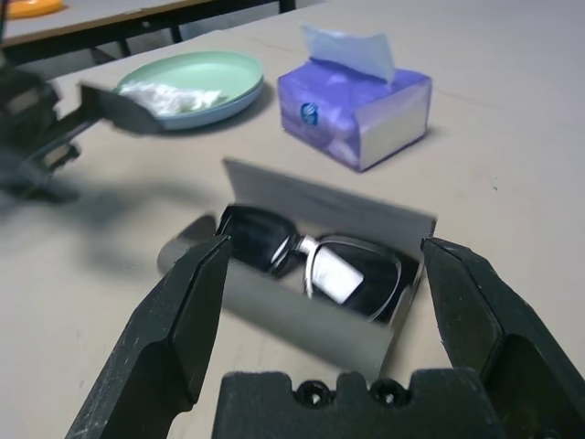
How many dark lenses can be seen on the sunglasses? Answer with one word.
Two
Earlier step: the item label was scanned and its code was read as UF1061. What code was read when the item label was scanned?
UF1061
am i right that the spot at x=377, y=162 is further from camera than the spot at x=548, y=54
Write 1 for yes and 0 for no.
0
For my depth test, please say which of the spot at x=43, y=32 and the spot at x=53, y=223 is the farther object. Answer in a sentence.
Comparing the spot at x=43, y=32 with the spot at x=53, y=223, the object at greater depth is the spot at x=43, y=32.
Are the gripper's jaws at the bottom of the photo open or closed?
Open, spread wide apart
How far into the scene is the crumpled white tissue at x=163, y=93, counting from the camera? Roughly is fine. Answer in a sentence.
The crumpled white tissue at x=163, y=93 appears at a camera distance of 16 inches.
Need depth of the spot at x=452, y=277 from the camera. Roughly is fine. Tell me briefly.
The depth at the spot at x=452, y=277 is 4 inches.
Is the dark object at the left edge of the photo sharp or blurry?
Blurry
